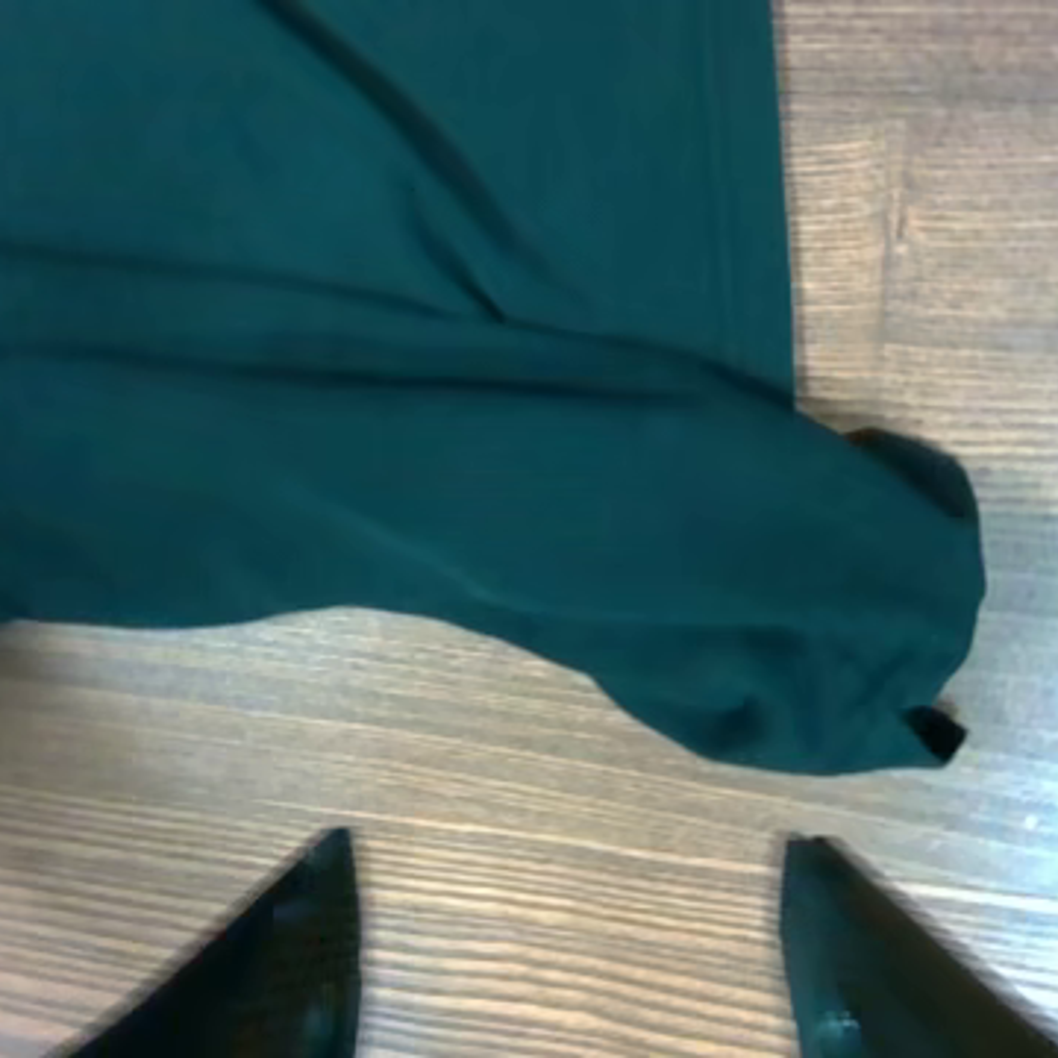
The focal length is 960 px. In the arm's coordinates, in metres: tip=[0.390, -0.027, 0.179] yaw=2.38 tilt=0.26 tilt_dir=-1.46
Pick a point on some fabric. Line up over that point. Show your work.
Fabric: pixel (221, 310)
Spot straight below the gripper: (726, 483)
Offset right in the image ≈ -0.158 m
Offset up in the image ≈ 0.047 m
Image right, in the arm's axes = (cos(yaw), sin(yaw)) = (cos(2.38), sin(2.38)) = (-0.724, 0.690)
Image up, in the arm's axes = (-sin(yaw), cos(yaw)) = (-0.690, -0.724)
Move = offset right * image right + offset up * image up = -0.158 * (-0.724, 0.690) + 0.047 * (-0.690, -0.724) = (0.082, -0.143) m
New position = tip + move = (0.390, -0.027) + (0.082, -0.143) = (0.472, -0.170) m
Length of the move = sqrt(0.082^2 + (-0.143)^2) = 0.165 m
Already lined up (within 0.02 m)? 0.165 >= 0.02, so no
